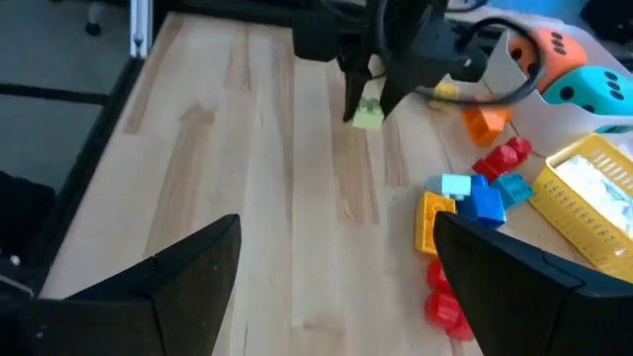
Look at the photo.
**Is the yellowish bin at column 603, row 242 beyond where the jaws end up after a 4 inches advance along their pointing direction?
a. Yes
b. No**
a

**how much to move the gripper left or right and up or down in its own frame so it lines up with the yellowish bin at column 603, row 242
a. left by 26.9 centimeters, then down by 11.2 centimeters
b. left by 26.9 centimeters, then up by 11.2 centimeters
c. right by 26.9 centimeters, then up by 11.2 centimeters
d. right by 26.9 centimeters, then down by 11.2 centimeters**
d

